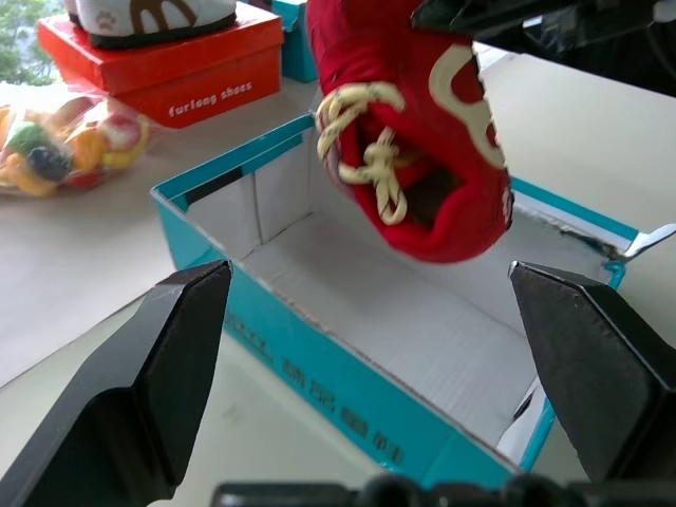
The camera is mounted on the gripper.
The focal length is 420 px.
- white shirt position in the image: not in view
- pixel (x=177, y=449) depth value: 2.7in
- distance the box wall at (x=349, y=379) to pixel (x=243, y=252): 5.4in
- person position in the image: not visible
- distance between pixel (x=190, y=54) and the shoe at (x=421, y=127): 11.6in
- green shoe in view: 0
